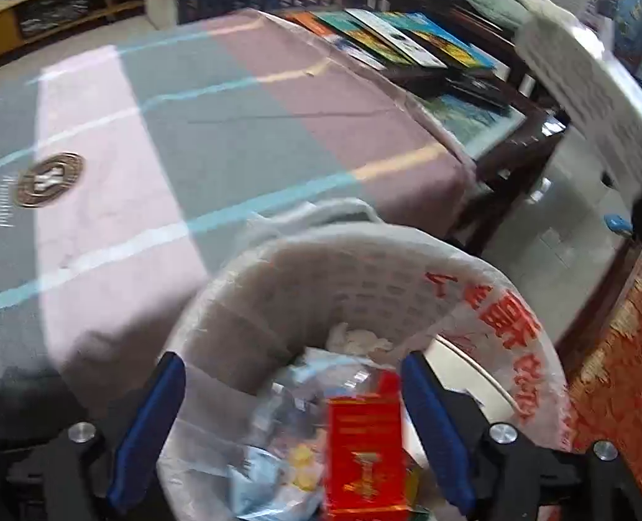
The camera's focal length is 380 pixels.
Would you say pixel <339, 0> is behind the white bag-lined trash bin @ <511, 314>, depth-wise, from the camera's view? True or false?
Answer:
True.
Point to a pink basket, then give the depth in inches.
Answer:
Not in frame.
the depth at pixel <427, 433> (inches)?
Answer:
3.6 inches.
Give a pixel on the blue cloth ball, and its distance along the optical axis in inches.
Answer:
Blue cloth ball not found.
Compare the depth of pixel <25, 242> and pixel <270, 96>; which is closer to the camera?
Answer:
Pixel <25, 242>.
